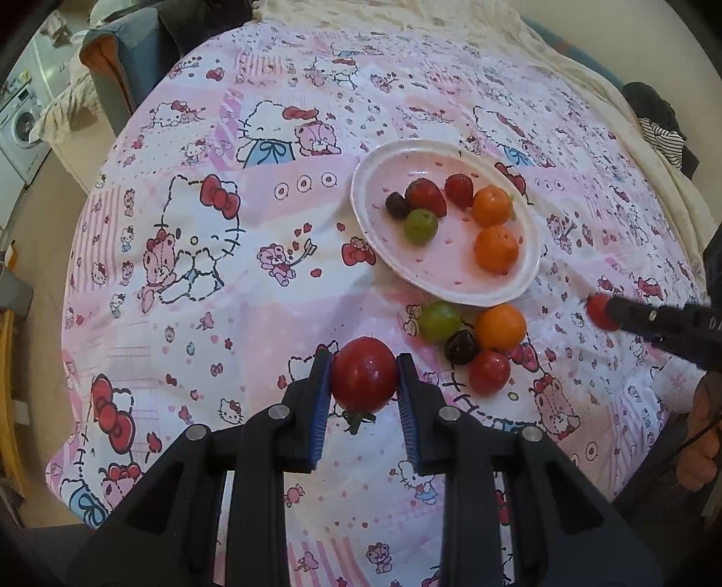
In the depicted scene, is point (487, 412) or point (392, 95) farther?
point (392, 95)

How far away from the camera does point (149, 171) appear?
19.5 cm

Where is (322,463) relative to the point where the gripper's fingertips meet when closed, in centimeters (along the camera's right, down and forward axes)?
(-2.6, 7.7, 2.3)

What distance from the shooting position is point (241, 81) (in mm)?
283

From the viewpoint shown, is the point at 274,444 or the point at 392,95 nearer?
the point at 274,444

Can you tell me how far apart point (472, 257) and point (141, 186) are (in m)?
0.330

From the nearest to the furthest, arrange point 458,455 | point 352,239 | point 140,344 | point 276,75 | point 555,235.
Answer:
point 458,455
point 140,344
point 352,239
point 555,235
point 276,75

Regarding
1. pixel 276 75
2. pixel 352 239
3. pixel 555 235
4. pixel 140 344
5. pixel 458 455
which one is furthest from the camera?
pixel 276 75

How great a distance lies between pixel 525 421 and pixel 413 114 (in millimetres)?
375

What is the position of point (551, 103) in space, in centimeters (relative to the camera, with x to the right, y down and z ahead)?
(47.2, -46.5, 45.5)

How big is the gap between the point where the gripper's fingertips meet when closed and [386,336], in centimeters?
7.5

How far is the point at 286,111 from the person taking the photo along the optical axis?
28.2 centimetres

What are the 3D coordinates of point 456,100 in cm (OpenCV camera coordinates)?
(15.4, -30.9, 35.9)

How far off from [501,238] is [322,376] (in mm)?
202

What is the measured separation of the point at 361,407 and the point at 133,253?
0.767 feet

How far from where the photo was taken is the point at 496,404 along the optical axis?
6.99 inches

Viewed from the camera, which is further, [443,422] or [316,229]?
[316,229]

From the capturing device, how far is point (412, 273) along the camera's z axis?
0.210 metres

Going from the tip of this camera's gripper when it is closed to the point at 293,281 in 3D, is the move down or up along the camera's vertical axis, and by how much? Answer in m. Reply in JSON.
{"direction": "up", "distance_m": 0.041}

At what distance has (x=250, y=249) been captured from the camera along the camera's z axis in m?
0.217

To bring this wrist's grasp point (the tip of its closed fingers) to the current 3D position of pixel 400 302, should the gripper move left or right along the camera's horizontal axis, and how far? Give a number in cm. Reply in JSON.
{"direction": "right", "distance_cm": 3.0}

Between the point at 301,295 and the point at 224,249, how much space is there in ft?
0.272

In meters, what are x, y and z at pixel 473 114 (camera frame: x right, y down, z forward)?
(0.172, -0.272, 0.345)

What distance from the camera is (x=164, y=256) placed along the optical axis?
0.193 meters

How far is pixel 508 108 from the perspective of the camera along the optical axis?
0.376 metres

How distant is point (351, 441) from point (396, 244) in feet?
0.534

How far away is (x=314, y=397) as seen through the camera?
8.8 cm
